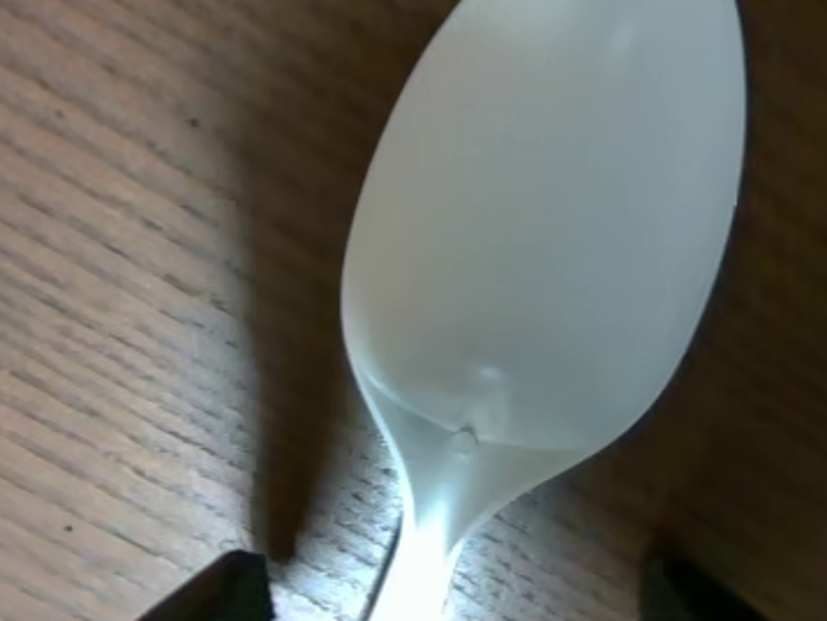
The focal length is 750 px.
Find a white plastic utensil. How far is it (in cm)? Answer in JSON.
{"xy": [550, 185], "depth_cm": 7.8}
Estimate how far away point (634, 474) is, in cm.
9.0
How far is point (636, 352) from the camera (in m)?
0.084
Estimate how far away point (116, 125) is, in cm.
8.1
